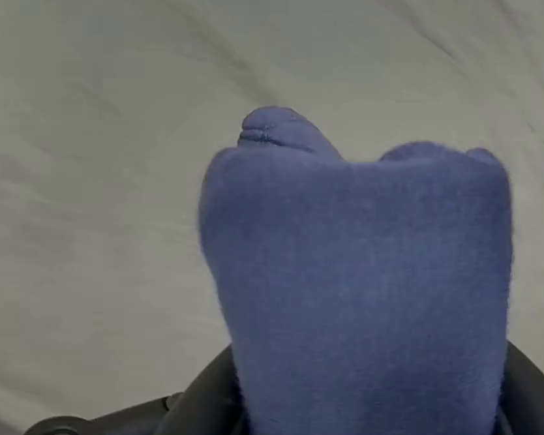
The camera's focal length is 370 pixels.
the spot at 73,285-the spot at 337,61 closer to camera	The spot at 73,285.
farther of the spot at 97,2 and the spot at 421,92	The spot at 421,92.
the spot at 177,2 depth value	235mm.
